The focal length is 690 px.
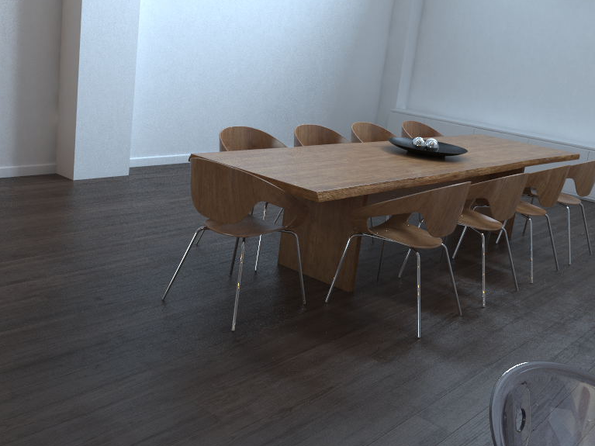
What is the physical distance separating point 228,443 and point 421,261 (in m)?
2.80

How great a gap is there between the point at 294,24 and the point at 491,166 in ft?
13.4

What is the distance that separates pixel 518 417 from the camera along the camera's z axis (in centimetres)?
306

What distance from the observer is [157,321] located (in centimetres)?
353

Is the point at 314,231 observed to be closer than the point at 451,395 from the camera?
No

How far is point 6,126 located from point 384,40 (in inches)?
224

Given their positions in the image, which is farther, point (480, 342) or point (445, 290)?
point (445, 290)

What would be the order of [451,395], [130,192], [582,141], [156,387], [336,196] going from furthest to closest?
[582,141], [130,192], [336,196], [451,395], [156,387]

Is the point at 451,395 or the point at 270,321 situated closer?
the point at 451,395

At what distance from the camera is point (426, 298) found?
4346mm

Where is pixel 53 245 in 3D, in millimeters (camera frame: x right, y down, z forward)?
(-1577, 145, 4420)

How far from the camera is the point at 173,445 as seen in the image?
254cm

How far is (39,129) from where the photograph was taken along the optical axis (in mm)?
6066

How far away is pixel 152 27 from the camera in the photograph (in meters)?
6.68

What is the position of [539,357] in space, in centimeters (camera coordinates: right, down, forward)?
(128, 71, 370)

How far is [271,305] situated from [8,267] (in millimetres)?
1538

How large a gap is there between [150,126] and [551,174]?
13.1 feet

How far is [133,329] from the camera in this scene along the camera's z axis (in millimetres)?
3407

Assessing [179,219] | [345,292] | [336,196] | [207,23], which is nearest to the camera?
[336,196]

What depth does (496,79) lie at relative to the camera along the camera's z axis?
9165 millimetres

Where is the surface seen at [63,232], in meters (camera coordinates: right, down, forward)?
(-1.61, 0.06, 4.70)

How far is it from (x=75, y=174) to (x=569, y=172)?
4.17 m

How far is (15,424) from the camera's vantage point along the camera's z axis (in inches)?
99.8
